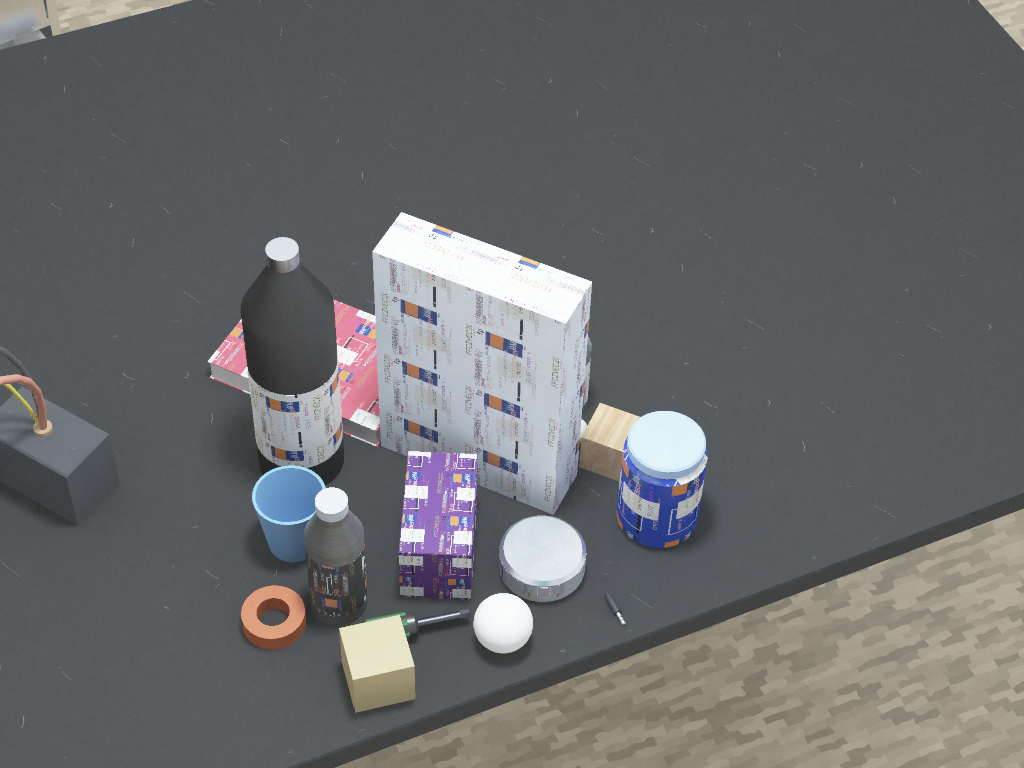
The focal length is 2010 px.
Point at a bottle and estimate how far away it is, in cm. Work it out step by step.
Position in the image: (335, 560)
Endpoints: (306, 558), (364, 554)
Size in the image = sqrt((364 - 306)^2 + (558 - 554)^2) = 58 px
Physical size ≈ 5.4 cm
Distance from the camera = focal length * physical size / size in the image = 2010 * 5.4 / 58 = 187.1 cm
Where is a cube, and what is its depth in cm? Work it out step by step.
Position in the image: (605, 441)
Endpoints: (596, 472), (617, 409)
Size in the image = sqrt((617 - 596)^2 + (472 - 409)^2) = 66 px
Physical size ≈ 6.9 cm
Distance from the camera = focal length * physical size / size in the image = 2010 * 6.9 / 66 = 210.1 cm
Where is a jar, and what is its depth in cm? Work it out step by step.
Position in the image: (661, 479)
Endpoints: (653, 546), (670, 411)
Size in the image = sqrt((670 - 653)^2 + (546 - 411)^2) = 136 px
Physical size ≈ 14.1 cm
Distance from the camera = focal length * physical size / size in the image = 2010 * 14.1 / 136 = 208.4 cm
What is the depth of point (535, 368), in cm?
187.7
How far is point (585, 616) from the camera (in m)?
1.956
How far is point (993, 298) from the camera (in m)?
2.240
